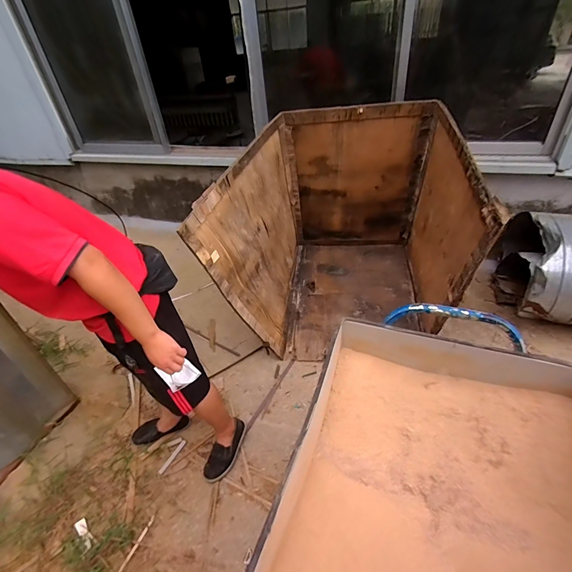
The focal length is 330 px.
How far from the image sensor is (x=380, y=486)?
802 millimetres

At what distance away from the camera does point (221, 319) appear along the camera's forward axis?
6.400 ft

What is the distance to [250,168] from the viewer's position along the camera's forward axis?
1.52 m

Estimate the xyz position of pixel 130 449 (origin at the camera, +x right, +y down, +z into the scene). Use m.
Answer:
(-0.697, 0.731, 1.460)

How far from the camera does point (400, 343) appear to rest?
0.92 m

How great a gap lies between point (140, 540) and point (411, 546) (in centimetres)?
100.1

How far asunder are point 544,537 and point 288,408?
1.02m

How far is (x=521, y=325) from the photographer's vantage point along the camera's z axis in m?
1.76

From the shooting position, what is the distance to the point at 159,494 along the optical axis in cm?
130.5

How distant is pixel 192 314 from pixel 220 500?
1.05m

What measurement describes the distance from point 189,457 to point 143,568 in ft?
1.24

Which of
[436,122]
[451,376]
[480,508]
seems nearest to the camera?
[480,508]

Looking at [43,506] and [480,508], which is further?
[43,506]

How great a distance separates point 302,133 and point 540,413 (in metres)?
1.56

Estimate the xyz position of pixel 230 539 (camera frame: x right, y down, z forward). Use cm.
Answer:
(-20.5, 93.5, 120.0)

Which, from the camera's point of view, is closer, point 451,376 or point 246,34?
point 451,376

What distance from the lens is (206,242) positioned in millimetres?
1270

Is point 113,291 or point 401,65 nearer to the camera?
point 113,291

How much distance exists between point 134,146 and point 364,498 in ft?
8.90

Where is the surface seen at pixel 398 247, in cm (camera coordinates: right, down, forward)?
(73.7, -25.2, 212.9)

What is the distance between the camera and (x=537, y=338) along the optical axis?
1.73m

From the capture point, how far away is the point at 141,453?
1.43 m

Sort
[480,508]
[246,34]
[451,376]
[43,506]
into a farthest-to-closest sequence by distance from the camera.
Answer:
[246,34] → [43,506] → [451,376] → [480,508]
